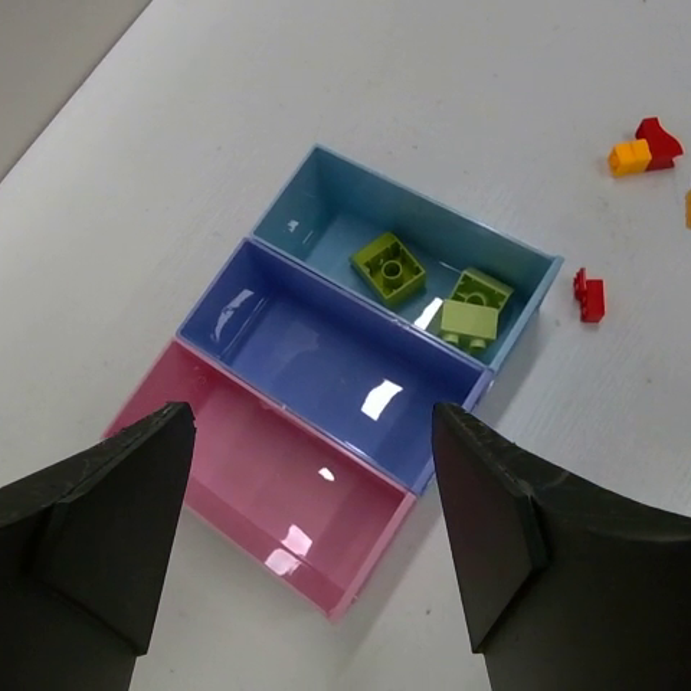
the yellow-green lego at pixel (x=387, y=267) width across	3.5 centimeters
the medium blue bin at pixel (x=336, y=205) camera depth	40.2 centimeters
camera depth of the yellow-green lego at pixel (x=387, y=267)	37.3 centimeters
